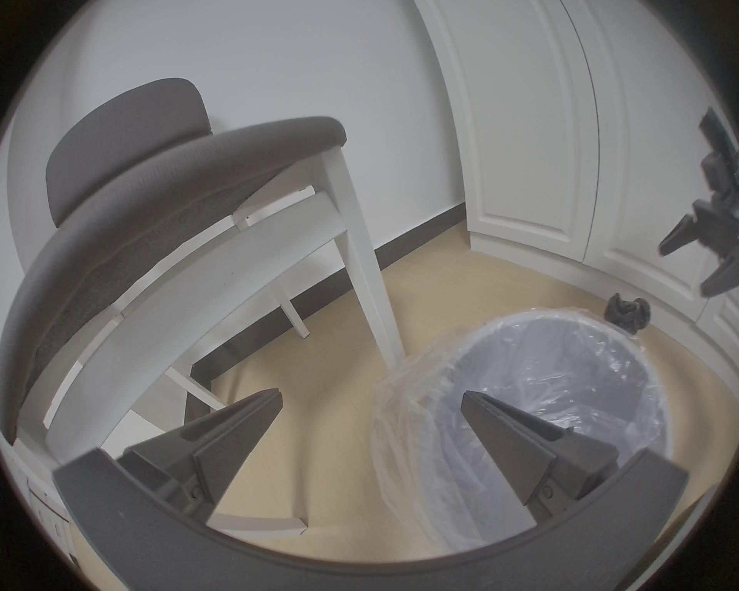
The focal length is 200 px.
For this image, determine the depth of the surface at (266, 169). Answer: 3.6 in
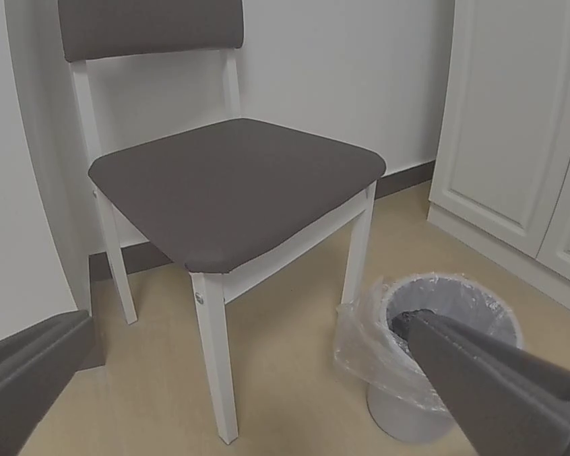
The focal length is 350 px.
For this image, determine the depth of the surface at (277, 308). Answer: 34.5 in
